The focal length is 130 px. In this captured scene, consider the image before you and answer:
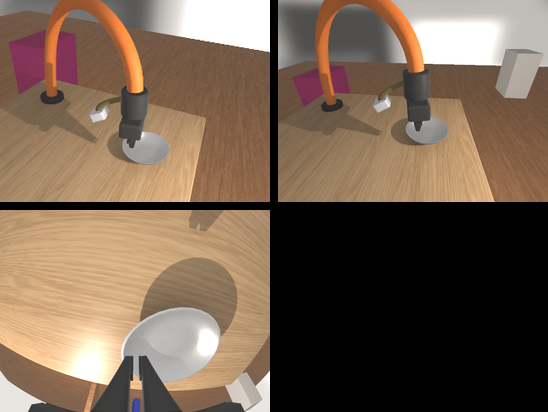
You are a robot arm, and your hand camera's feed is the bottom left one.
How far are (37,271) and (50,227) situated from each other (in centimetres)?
6.6

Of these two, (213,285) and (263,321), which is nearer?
(213,285)

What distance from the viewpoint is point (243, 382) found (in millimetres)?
1465

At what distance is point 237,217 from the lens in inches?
3.84

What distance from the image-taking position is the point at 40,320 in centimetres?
17.5

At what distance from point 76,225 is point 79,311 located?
0.117m

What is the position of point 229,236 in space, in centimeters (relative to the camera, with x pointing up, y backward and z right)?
(9.9, -11.3, 12.6)

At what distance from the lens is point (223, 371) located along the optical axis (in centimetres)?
23.1

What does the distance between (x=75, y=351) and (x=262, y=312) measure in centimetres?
37.2

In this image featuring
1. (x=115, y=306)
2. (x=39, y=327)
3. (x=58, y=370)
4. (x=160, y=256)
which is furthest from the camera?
(x=58, y=370)

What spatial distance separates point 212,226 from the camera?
11.0 centimetres

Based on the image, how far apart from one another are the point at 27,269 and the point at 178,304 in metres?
0.231

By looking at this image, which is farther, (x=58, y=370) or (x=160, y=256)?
(x=58, y=370)

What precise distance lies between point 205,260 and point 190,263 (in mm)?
22

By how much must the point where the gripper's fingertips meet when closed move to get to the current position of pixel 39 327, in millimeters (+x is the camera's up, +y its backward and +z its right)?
(13, -74, -176)

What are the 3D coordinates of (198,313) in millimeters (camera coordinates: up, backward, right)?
(-3, -137, 76)

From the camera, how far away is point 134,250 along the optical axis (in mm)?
131

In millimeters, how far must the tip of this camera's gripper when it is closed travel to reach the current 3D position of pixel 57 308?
139

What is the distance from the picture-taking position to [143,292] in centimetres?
15.2

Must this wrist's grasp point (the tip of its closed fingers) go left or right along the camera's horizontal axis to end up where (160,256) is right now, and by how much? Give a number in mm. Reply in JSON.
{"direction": "right", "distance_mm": 29}

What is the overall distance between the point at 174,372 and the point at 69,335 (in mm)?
189

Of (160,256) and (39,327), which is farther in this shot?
(39,327)

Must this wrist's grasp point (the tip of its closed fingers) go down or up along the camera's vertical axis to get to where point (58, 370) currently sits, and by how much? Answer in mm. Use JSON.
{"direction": "down", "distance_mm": 98}

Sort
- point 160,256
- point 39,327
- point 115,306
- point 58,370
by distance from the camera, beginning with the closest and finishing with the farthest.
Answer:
point 160,256 → point 115,306 → point 39,327 → point 58,370

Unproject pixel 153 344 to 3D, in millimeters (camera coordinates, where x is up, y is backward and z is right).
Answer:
(-50, -183, 27)

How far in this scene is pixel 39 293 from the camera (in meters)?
0.154

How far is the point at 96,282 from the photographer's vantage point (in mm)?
147
